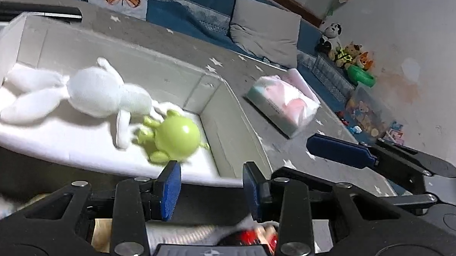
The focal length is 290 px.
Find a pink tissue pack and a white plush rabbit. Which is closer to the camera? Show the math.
Pink tissue pack: pixel (286, 100), depth: about 50.3 cm
White plush rabbit: pixel (96, 91), depth: about 26.5 cm
Depths: 26.5 < 50.3
Closer: white plush rabbit
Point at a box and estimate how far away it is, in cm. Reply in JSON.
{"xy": [71, 138], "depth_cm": 26.3}
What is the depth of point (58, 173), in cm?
16.9
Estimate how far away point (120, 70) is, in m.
0.344
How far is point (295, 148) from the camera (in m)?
0.491
